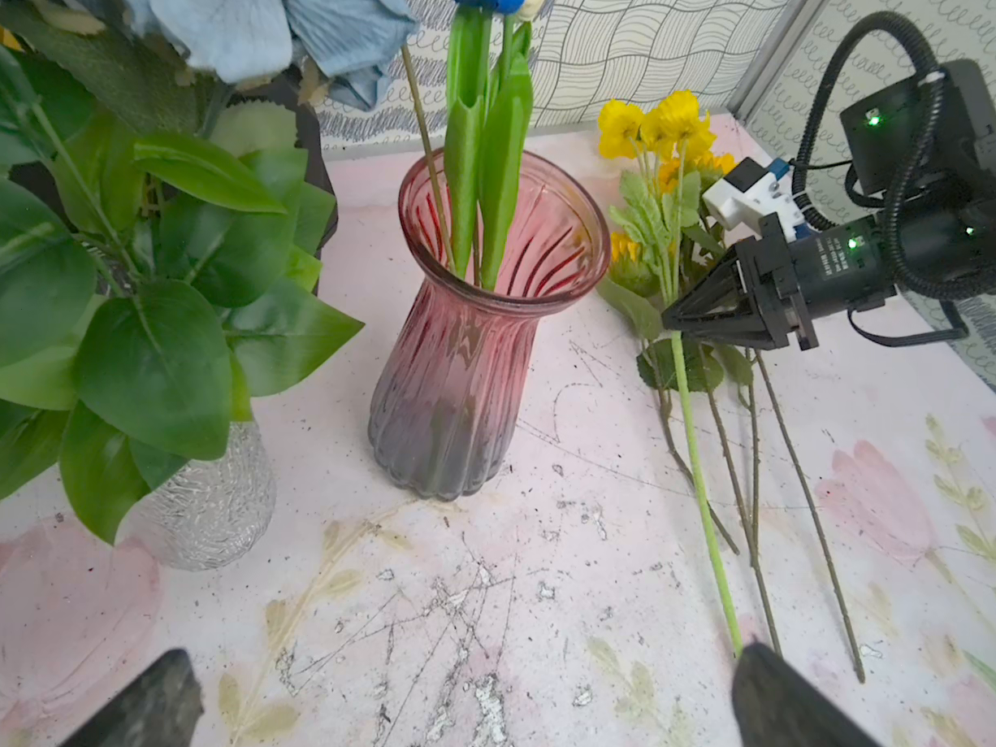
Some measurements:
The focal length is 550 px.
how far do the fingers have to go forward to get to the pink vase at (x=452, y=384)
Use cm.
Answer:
~20.4 cm.
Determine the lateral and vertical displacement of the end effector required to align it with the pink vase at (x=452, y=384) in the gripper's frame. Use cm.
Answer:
Left 0.8 cm, down 5.5 cm.
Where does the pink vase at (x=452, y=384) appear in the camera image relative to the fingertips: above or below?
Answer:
Above.
